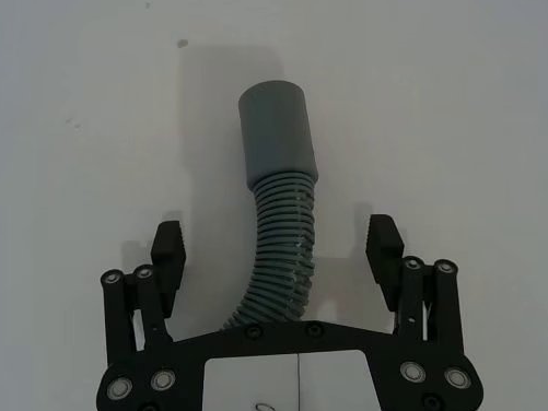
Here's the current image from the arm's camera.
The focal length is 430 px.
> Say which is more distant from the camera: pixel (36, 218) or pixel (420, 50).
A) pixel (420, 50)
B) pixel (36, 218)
A
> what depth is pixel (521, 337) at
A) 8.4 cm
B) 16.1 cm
B
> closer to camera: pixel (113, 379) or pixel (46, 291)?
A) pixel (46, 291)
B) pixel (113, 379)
B
